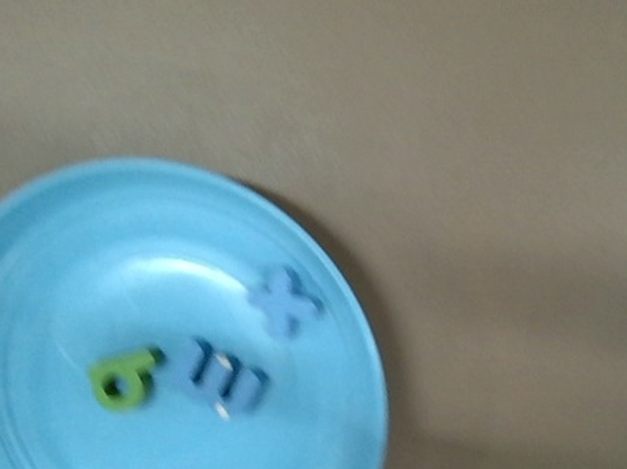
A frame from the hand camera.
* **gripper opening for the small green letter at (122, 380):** 0.025 metres
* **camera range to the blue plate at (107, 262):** 0.262 metres
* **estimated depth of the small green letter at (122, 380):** 0.269 metres
